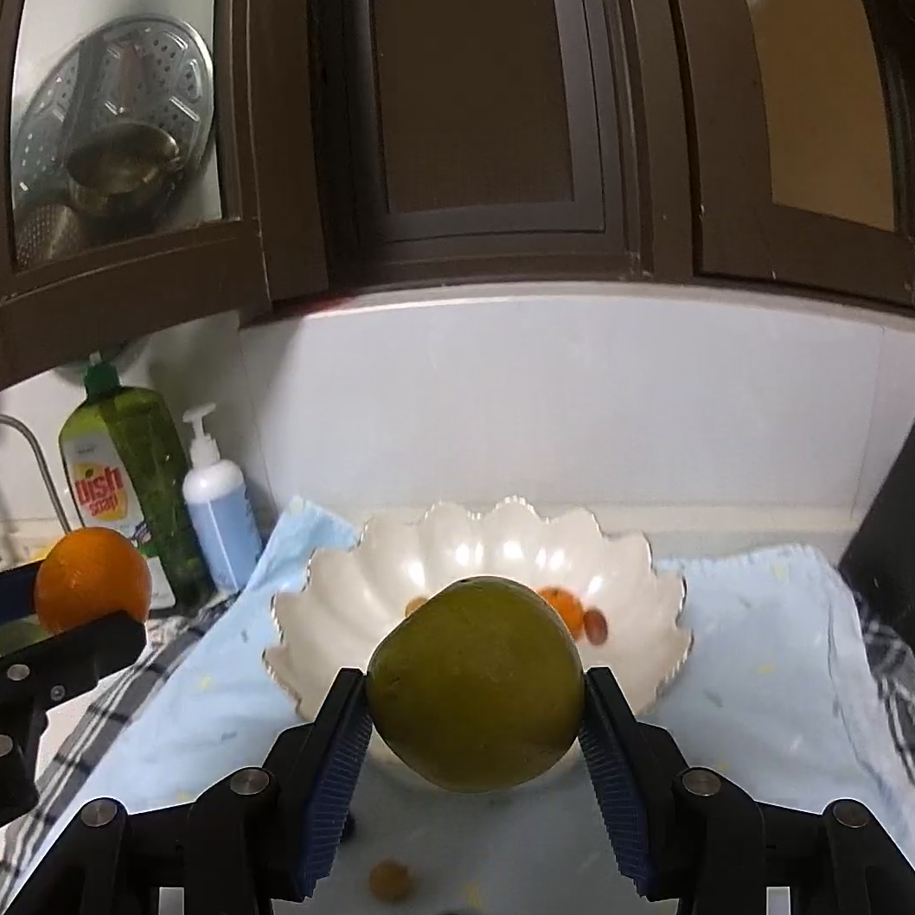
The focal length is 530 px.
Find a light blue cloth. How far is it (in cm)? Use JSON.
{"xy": [776, 703], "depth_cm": 32.0}
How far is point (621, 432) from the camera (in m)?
0.442
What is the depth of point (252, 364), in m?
0.441
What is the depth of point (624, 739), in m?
0.086
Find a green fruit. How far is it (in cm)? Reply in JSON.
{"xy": [473, 695], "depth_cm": 9.4}
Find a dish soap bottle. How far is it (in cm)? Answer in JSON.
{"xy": [122, 450], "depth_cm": 37.8}
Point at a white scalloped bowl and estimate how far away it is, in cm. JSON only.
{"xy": [353, 598], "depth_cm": 42.2}
